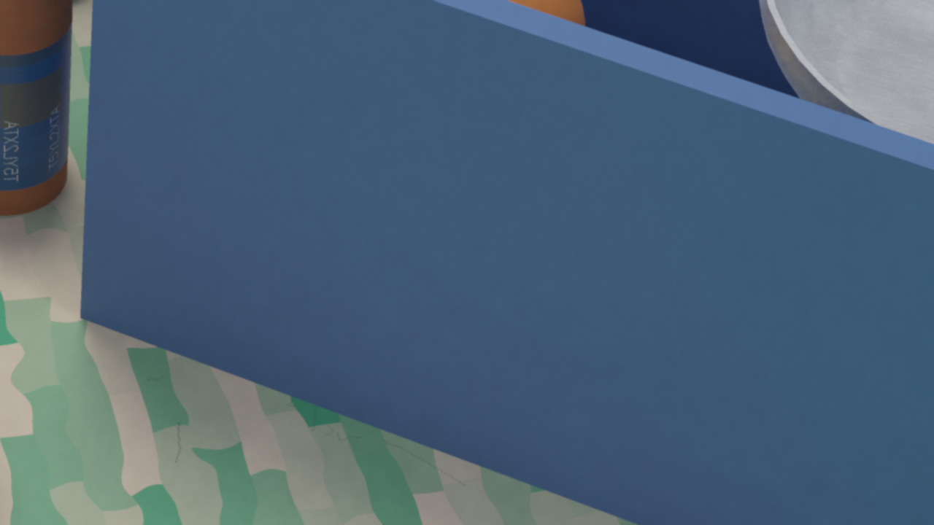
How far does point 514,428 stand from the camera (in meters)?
0.928

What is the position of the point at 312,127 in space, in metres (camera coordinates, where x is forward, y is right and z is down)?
(0.863, -0.057, -0.050)

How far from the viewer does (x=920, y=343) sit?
2.716ft

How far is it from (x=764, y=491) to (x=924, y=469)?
0.067 meters

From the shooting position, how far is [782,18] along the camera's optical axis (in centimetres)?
94.3

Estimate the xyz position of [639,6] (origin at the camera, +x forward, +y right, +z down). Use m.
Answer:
(1.134, 0.084, -0.125)

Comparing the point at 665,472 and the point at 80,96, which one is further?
the point at 80,96

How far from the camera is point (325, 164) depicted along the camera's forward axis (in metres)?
0.872

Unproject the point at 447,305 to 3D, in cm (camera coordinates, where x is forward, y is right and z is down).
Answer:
(89.7, -0.7, 1.7)

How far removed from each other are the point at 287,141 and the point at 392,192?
44mm

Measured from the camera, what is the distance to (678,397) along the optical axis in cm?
88.6

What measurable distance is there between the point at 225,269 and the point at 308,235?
0.047 metres

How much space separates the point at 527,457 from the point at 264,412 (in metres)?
0.110

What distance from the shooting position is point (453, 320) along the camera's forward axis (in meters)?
0.901

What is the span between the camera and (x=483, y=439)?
938 millimetres

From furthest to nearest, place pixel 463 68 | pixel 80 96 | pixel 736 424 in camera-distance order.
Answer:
pixel 80 96, pixel 736 424, pixel 463 68

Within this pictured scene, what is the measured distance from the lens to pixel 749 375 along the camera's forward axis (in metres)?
0.866

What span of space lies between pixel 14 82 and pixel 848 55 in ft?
1.130

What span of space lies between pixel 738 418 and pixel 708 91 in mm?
150

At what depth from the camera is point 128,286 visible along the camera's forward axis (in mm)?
953

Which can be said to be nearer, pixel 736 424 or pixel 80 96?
pixel 736 424

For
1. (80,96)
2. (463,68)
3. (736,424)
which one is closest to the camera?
(463,68)
